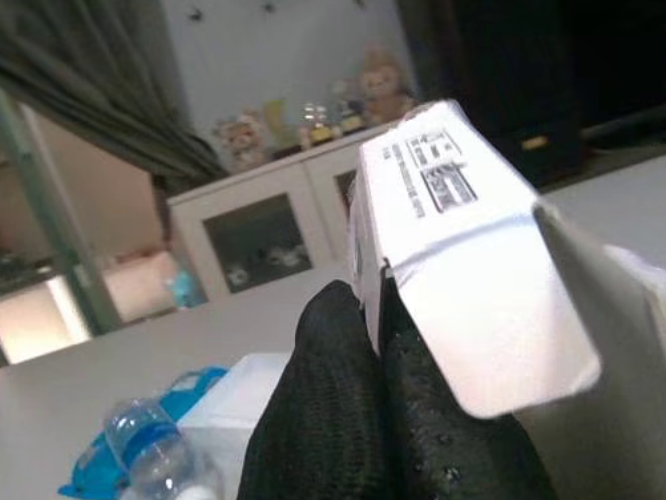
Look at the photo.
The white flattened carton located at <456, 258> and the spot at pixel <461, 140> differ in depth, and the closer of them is the white flattened carton located at <456, 258>.
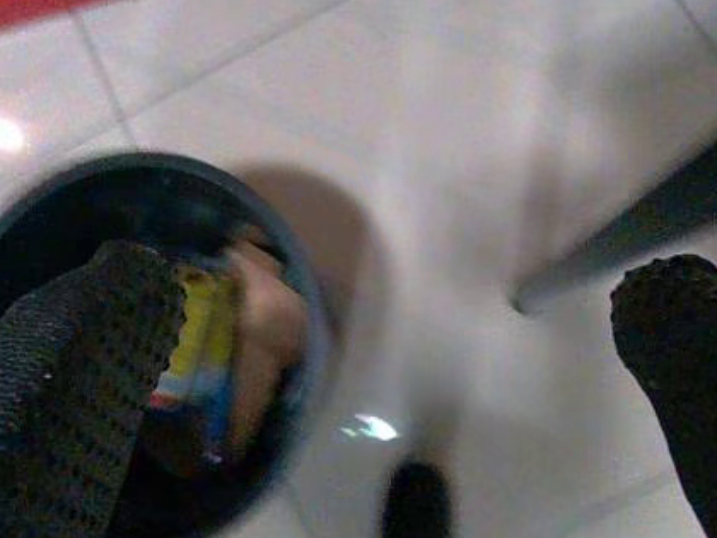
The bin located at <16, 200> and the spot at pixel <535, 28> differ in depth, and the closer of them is the bin located at <16, 200>.
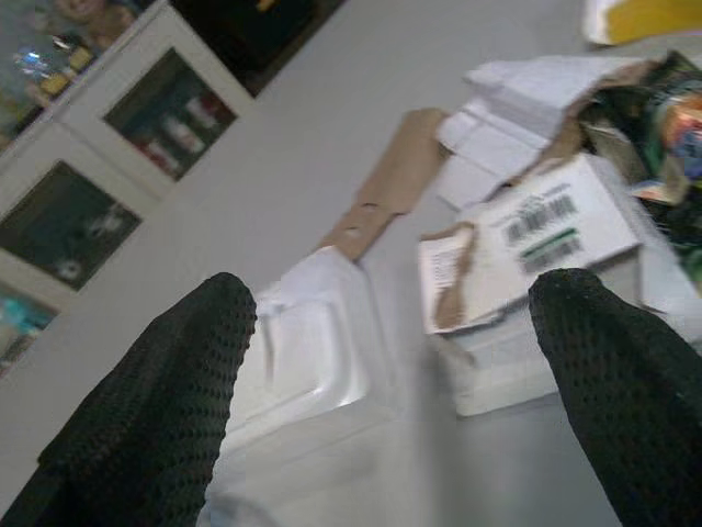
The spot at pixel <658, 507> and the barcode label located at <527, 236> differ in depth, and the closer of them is the spot at pixel <658, 507>.
